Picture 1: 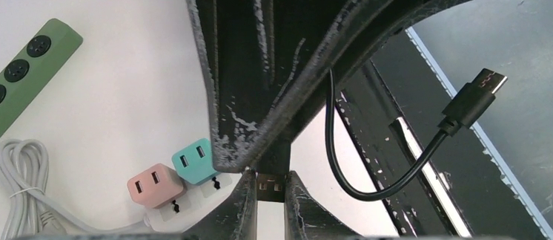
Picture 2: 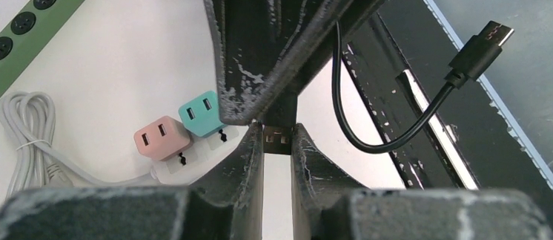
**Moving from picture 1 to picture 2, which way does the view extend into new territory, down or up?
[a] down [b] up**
[a] down

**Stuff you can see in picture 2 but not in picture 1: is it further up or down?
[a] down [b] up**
[a] down

